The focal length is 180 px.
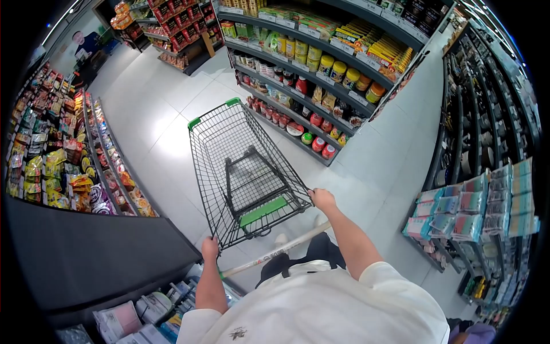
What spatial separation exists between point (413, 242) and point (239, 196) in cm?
174.3

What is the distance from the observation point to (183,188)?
1.54m

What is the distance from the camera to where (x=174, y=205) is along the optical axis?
4.947 feet

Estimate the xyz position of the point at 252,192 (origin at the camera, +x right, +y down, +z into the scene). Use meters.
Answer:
(-0.164, 0.119, 1.180)

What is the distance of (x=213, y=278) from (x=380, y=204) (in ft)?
5.49

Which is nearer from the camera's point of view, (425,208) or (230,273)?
(230,273)

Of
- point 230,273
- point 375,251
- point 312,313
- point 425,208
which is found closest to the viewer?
point 312,313

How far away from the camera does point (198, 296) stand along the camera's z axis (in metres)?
0.35

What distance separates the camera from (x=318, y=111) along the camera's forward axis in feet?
3.42

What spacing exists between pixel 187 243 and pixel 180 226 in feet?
0.69

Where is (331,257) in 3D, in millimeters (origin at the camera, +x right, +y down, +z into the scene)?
(218, 329, 626)

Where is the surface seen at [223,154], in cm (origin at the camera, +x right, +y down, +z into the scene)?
(-37.2, -14.2, 121.2)

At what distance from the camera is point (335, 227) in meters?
0.50

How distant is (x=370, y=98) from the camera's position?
697 millimetres

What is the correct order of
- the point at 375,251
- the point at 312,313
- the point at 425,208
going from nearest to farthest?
1. the point at 312,313
2. the point at 375,251
3. the point at 425,208

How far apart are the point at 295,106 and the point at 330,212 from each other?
0.91 m

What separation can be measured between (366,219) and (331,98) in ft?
4.06

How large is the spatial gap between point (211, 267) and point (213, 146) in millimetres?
915

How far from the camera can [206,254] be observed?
0.57 metres

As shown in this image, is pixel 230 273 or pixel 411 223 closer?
pixel 230 273

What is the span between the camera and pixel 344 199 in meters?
1.65

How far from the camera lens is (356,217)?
61.44 inches
